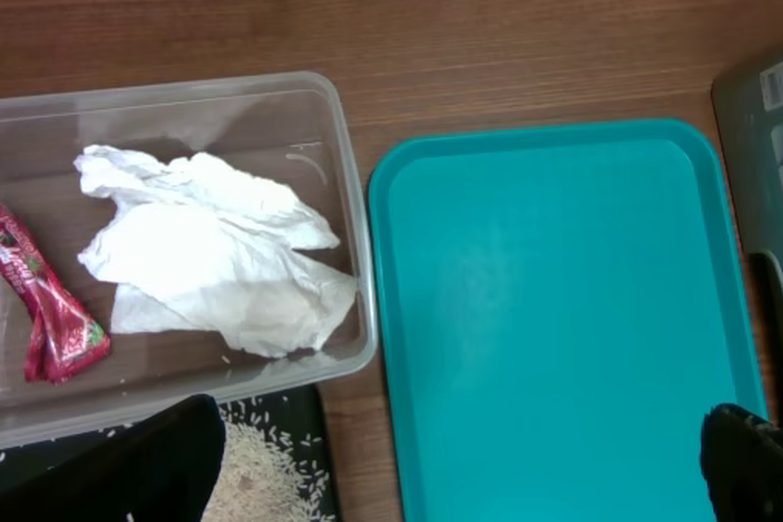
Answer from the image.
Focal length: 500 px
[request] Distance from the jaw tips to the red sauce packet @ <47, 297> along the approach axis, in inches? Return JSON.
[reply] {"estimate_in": 8.2}
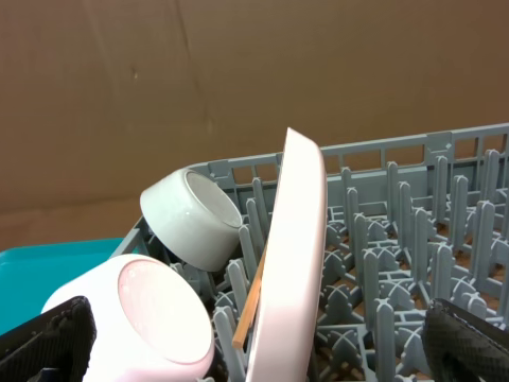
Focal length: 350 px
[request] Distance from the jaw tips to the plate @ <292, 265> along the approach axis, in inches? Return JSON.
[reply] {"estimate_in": 1.4}
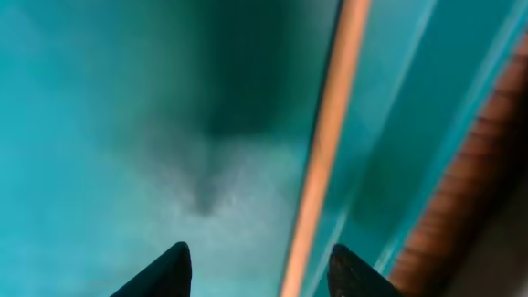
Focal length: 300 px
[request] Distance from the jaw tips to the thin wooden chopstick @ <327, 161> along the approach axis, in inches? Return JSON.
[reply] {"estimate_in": 0.6}
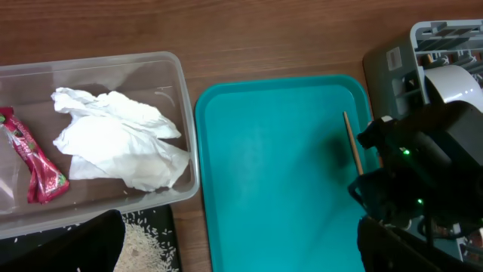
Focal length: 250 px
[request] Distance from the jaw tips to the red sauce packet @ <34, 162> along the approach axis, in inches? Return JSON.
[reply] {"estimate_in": 8.1}
